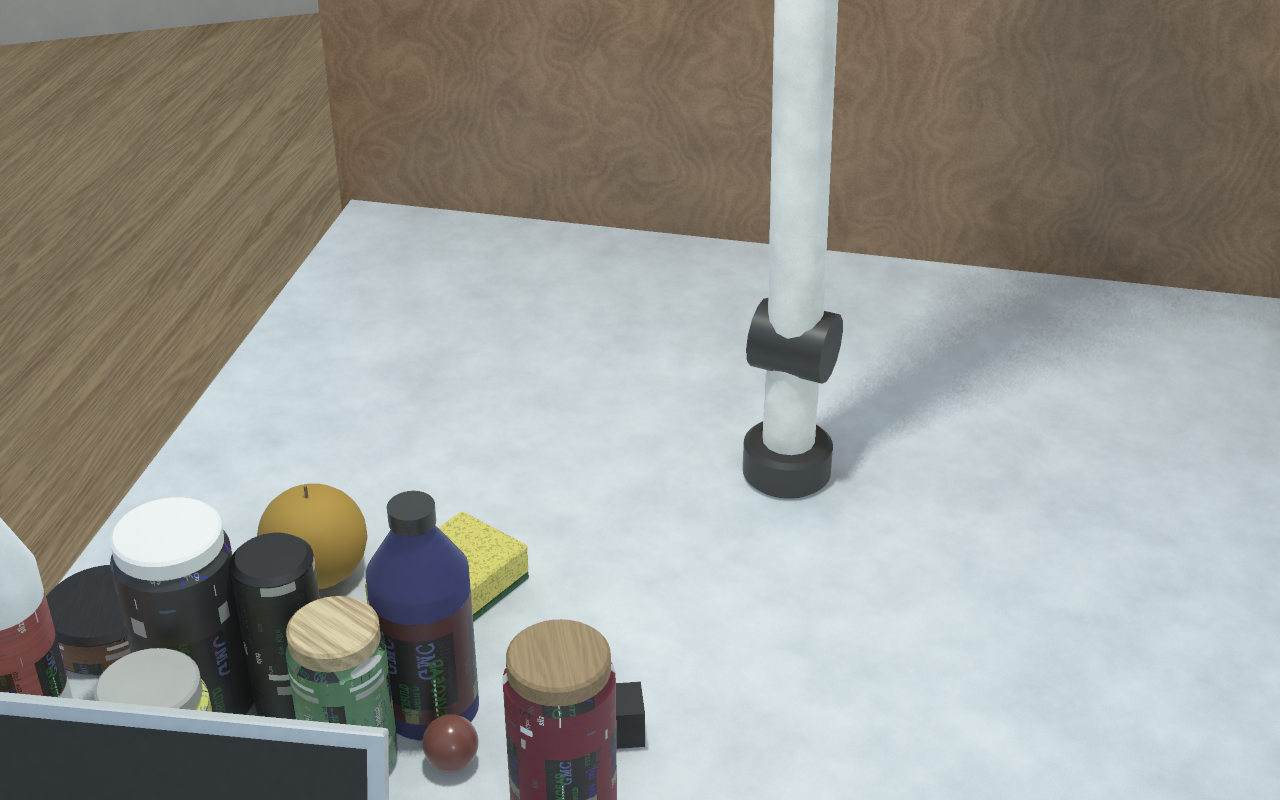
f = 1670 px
How far back from the lens is the ball near (450, 742)? 106.8 cm.
I'd like the distance from the camera to the jar near (182, 593). 103.7 cm.
Depth of the spot at pixel (1163, 133) from the viewer? 150.9 cm.
Looking at this photo, would you say the spot at pixel (882, 752) is nearer to the camera than the spot at pixel (798, 381)? Yes.
Is the spot at pixel (501, 347) less than 400 cm out from the lens? Yes.
Depth reading at the spot at pixel (396, 617)? 105.1 cm.
From where this photo was taken, how far away is the spot at pixel (463, 719)? 108.3 cm.
